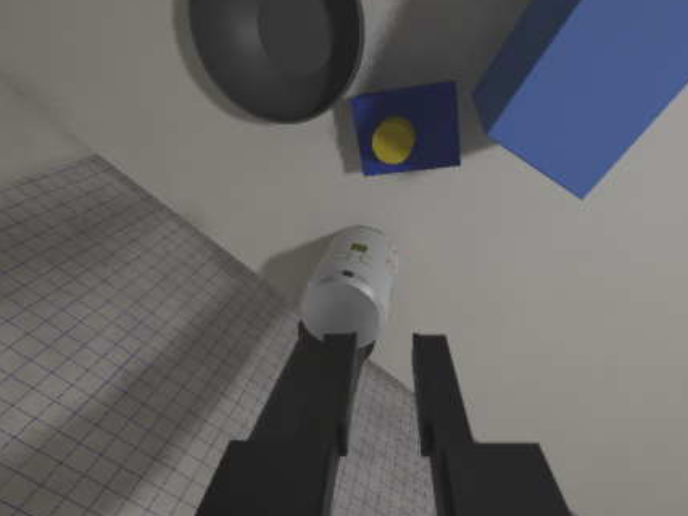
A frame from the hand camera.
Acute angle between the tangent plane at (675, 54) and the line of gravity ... 90 deg
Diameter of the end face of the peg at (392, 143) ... 3.0 centimetres
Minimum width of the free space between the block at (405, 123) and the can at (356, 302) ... 6.0 centimetres
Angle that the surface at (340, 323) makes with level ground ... 0 deg
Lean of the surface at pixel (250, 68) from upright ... 47 deg
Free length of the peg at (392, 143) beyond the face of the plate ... 2.6 centimetres
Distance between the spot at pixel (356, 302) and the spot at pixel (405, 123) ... 14.3 centimetres
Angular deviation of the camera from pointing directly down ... 30 deg
